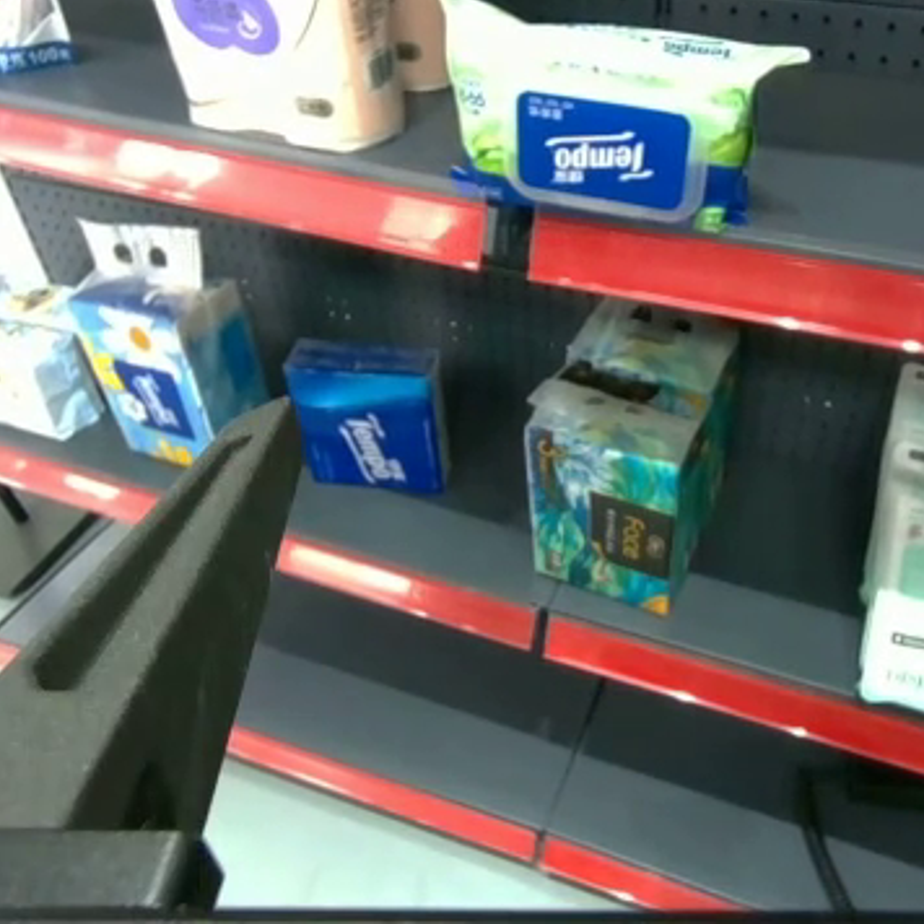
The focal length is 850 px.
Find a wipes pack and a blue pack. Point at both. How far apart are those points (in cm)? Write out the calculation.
Wipes pack: at (608, 123), depth: about 43.5 cm
Blue pack: at (367, 395), depth: about 78.5 cm
Gap in the image plane: about 23.2 cm
Depth gap = 78.5 - 43.5 = 35.0 cm
Distance = sqrt(gap in the image plane^2 + depth gap^2) = sqrt(23.2^2 + 35.0^2) = 42.0 cm
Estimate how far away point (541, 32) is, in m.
0.429
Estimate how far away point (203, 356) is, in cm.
80.8
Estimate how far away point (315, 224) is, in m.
0.538
